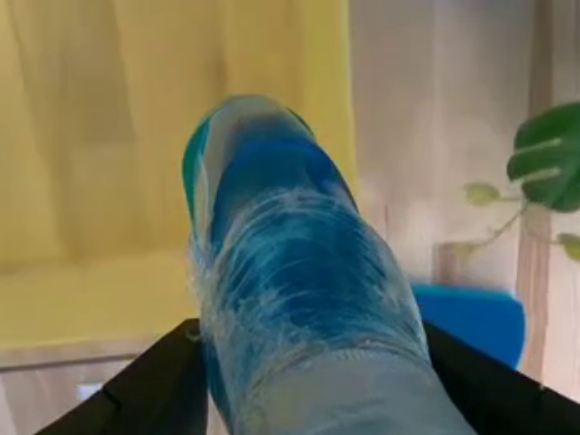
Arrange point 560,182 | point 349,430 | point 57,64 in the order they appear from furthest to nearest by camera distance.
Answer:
point 57,64
point 560,182
point 349,430

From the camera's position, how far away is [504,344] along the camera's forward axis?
0.275 m

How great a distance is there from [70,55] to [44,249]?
0.089m

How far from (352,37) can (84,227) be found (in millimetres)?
147

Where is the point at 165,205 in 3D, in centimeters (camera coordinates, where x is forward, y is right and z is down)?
(24.8, -5.8, -0.5)

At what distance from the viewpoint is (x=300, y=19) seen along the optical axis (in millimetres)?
232

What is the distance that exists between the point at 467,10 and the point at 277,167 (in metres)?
0.162

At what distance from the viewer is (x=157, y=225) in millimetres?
250

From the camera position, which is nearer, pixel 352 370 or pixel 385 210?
pixel 352 370

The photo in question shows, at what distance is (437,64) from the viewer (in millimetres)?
242

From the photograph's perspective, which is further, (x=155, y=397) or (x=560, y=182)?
(x=560, y=182)

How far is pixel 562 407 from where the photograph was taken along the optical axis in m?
0.069

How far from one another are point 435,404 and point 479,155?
207 millimetres

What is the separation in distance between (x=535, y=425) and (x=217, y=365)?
0.047m

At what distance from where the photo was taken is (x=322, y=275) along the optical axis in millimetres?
89

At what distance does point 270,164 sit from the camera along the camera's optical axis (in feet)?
0.392

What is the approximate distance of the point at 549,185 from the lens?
0.681 feet

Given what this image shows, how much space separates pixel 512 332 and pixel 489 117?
0.108 meters

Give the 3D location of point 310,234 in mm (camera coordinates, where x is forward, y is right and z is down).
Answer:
(97, 4, 3)

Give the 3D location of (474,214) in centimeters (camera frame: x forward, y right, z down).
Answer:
(26.3, 8.7, -0.1)

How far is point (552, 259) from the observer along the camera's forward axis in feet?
0.895

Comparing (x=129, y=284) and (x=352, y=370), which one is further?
(x=129, y=284)

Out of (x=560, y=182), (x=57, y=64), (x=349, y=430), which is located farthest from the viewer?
(x=57, y=64)
